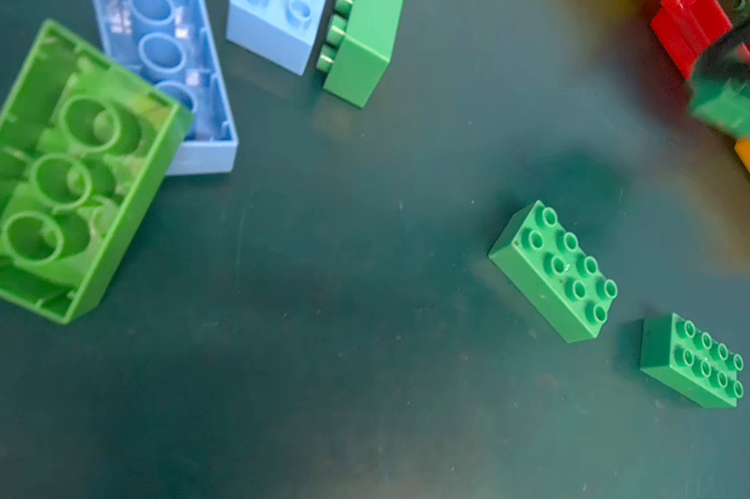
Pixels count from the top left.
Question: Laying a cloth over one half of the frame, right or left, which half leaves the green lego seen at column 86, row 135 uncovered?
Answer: right

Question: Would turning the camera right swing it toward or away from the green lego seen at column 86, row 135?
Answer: away from

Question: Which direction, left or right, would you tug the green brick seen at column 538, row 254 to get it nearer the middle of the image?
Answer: left

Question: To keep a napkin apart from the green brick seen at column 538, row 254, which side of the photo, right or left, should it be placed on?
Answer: left

